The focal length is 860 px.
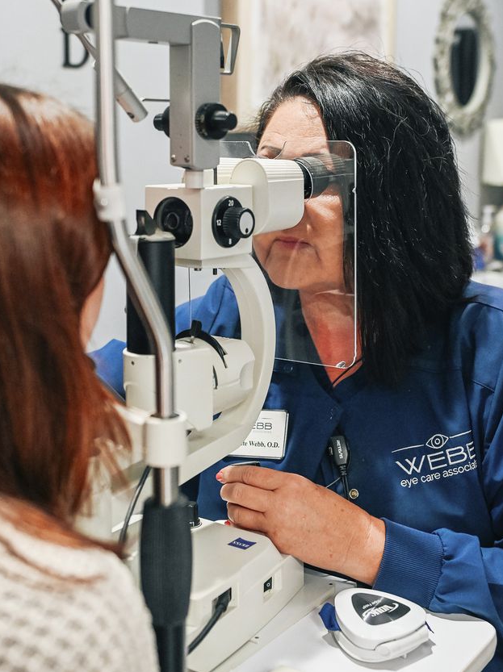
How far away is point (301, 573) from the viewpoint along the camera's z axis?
1.07m

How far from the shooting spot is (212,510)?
127 centimetres

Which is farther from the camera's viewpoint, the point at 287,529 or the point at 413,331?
the point at 413,331

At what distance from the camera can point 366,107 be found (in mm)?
1220

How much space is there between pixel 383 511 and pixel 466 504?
11 centimetres

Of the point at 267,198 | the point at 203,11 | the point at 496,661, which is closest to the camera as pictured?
the point at 267,198

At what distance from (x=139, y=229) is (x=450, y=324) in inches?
24.6

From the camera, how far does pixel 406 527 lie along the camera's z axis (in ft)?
3.60

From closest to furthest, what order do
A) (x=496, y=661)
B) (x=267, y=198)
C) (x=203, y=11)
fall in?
(x=267, y=198) < (x=496, y=661) < (x=203, y=11)

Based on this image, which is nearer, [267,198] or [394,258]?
[267,198]

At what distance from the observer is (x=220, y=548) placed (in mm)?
994

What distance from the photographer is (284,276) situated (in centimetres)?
117

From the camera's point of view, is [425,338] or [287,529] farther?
[425,338]

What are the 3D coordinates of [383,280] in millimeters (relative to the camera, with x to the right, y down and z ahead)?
(191, -81, 1242)

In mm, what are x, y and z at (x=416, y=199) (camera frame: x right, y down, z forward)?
(241, -200, 1251)

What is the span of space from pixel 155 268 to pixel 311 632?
501 millimetres

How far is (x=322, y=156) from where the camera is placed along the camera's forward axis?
1102mm

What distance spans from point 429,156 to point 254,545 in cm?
63

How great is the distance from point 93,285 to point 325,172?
49 centimetres

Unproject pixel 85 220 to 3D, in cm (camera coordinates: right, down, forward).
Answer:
(-12, -9, 64)

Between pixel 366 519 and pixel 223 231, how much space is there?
0.44 meters

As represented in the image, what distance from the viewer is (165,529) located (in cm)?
68

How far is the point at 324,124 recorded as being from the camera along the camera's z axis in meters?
1.22
